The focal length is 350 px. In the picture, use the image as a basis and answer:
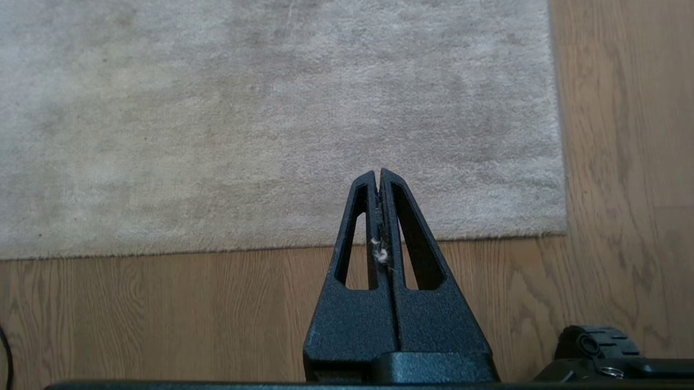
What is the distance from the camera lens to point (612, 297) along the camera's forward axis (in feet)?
1.885

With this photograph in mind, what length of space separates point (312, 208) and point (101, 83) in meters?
0.465

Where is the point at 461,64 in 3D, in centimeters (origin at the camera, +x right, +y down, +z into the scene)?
(20.3, -24.3, 61.5)

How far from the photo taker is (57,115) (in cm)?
65.1

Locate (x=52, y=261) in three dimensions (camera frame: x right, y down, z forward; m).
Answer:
(-0.545, 0.109, 0.647)

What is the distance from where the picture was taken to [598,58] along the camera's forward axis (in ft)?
1.998

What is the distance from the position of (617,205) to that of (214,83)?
73.5 cm

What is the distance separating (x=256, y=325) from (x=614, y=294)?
605mm

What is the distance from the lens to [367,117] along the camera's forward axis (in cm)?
61.8

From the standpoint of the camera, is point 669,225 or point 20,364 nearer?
point 669,225

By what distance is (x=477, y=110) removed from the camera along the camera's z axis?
60.7 cm

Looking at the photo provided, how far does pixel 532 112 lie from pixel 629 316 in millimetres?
371

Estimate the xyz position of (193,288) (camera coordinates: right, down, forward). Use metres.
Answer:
(-0.274, 0.154, 0.627)

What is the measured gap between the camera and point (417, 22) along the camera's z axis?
0.627 meters

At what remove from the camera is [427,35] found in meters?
0.623

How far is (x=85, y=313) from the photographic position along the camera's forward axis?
0.639 meters

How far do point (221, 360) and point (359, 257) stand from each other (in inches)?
12.15

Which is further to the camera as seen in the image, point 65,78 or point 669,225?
point 65,78

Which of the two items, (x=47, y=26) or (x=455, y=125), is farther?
(x=47, y=26)

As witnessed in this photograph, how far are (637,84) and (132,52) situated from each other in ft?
2.989

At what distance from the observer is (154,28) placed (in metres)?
0.654
